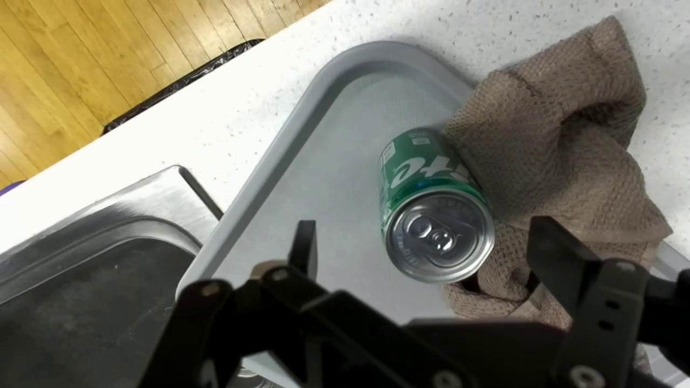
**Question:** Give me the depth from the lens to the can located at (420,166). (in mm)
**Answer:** Roughly 207 mm.

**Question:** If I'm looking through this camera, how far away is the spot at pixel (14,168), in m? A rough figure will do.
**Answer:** 1.23 m, roughly.

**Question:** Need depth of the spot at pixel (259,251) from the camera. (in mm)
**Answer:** I'd say 323 mm.

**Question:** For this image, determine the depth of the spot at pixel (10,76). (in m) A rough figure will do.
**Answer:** Depth: 1.11 m.

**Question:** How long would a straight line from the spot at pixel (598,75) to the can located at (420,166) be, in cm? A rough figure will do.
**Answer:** It comes to 10 cm.

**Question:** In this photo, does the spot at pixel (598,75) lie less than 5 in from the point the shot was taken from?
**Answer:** no

